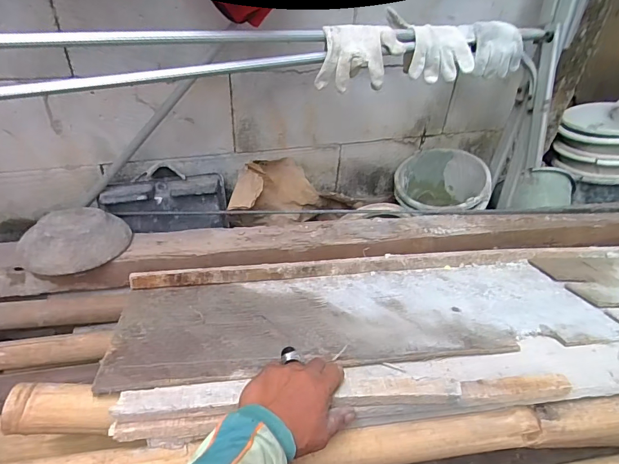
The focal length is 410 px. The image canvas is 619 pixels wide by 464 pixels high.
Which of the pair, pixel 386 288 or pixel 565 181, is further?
pixel 565 181

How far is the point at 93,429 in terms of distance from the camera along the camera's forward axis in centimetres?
53.3

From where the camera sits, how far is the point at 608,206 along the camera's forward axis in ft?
3.706

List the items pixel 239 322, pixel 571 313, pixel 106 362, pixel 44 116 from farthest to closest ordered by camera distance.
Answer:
1. pixel 44 116
2. pixel 571 313
3. pixel 239 322
4. pixel 106 362

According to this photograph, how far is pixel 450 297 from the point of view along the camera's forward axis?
81.6 cm

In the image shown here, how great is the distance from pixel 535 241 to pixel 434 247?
0.278 metres

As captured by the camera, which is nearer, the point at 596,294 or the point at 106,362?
the point at 106,362

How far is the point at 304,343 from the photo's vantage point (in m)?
0.645

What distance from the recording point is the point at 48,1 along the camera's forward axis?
0.762m

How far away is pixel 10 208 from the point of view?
3.272ft

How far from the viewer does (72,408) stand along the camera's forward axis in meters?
0.535

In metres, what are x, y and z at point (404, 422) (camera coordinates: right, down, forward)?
(0.124, 0.250, 0.535)

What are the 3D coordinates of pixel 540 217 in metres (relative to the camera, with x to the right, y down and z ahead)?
(0.603, -0.037, 1.058)

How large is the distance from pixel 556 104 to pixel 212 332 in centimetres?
125.5

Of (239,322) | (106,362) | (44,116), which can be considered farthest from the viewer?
(44,116)

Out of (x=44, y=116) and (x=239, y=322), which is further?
(x=44, y=116)

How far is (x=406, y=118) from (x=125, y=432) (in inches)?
39.32

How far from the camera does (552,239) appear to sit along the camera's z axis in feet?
3.346

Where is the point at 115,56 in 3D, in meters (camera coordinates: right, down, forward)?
(-0.395, -0.358, 0.835)

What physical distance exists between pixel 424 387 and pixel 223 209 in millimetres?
673

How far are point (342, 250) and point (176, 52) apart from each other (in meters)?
0.546

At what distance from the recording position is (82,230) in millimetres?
808

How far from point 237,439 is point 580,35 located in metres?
1.359
